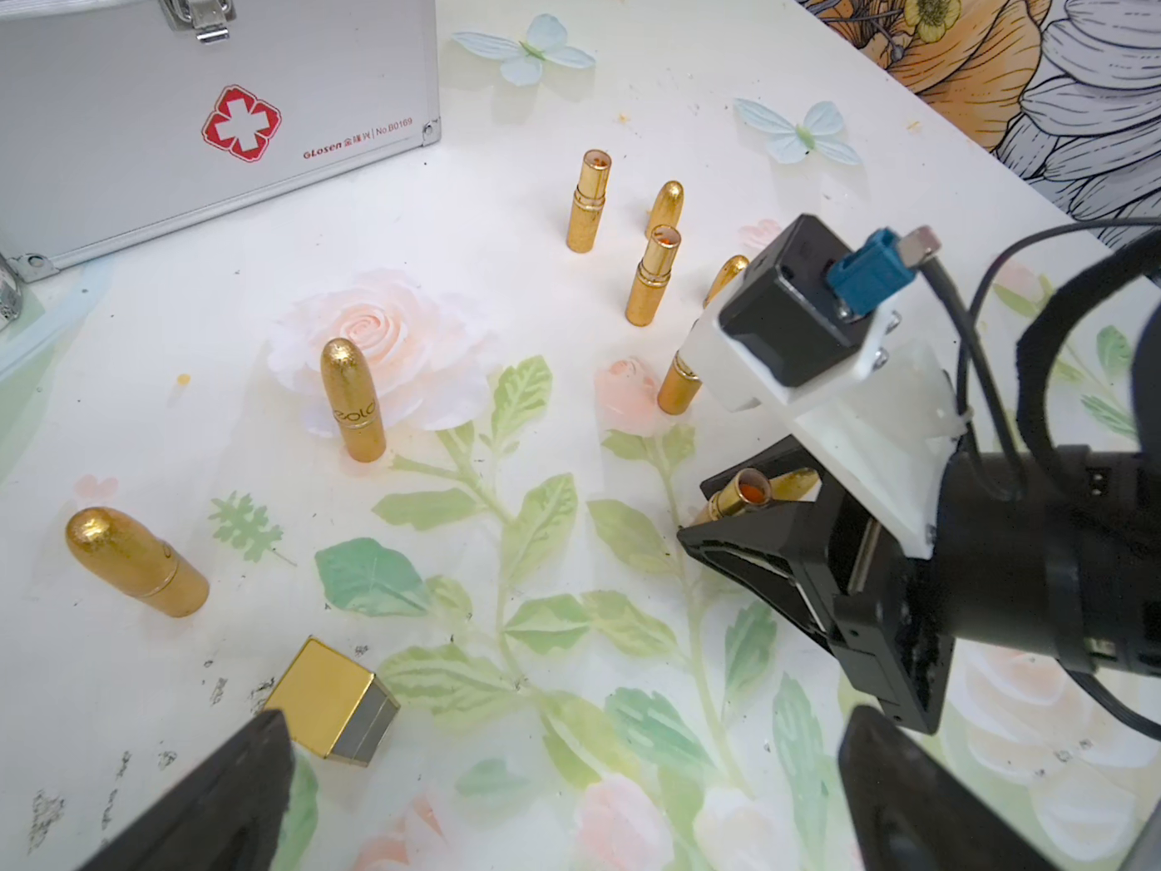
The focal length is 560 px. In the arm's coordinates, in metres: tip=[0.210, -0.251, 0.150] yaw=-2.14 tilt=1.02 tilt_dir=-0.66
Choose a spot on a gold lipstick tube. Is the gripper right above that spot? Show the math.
Gold lipstick tube: at (599, 163)
Going straight down, the gripper lands at: (519, 767)
Error right in the image ≈ 0.030 m
Error up in the image ≈ 0.290 m
Image right, in the arm's axes = (cos(yaw), sin(yaw)) = (cos(-2.14), sin(-2.14)) = (-0.539, -0.842)
Image up, in the arm's axes = (-sin(yaw), cos(yaw)) = (0.842, -0.539)
Move = error right × image right + error up × image up = 0.030 × (-0.539, -0.842) + 0.290 × (0.842, -0.539) = (0.228, -0.182) m
Goal = tip + move = (0.210, -0.251) + (0.228, -0.182) = (0.438, -0.433) m
Length of the move = √(0.228² + (-0.182)²) = 0.292 m
Lined up (within 0.02 m)? 0.292 ≥ 0.02, so no
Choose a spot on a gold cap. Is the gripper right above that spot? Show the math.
Gold cap: at (116, 548)
Going straight down, the gripper lands at: (519, 767)
Error right in the image ≈ -0.135 m
Error up in the image ≈ 0.055 m
Image right, in the arm's axes = (cos(yaw), sin(yaw)) = (cos(-2.14), sin(-2.14)) = (-0.539, -0.842)
Image up, in the arm's axes = (-sin(yaw), cos(yaw)) = (0.842, -0.539)
Move = error right × image right + error up × image up = -0.135 × (-0.539, -0.842) + 0.055 × (0.842, -0.539) = (0.119, 0.084) m
Goal = tip + move = (0.210, -0.251) + (0.119, 0.084) = (0.329, -0.167) m
Length of the move = √(0.119² + 0.084²) = 0.146 m
Lined up (within 0.02 m)? 0.146 ≥ 0.02, so no
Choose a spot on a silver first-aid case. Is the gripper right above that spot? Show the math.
Silver first-aid case: at (111, 91)
Going straight down, the gripper lands at: (519, 767)
Error right in the image ≈ -0.207 m
Error up in the image ≈ 0.252 m
Image right, in the arm's axes = (cos(yaw), sin(yaw)) = (cos(-2.14), sin(-2.14)) = (-0.539, -0.842)
Image up, in the arm's axes = (-sin(yaw), cos(yaw)) = (0.842, -0.539)
Move = error right × image right + error up × image up = -0.207 × (-0.539, -0.842) + 0.252 × (0.842, -0.539) = (0.324, 0.038) m
Goal = tip + move = (0.210, -0.251) + (0.324, 0.038) = (0.534, -0.213) m
Length of the move = √(0.324² + 0.038²) = 0.326 m
Lined up (within 0.02 m)? 0.326 ≥ 0.02, so no
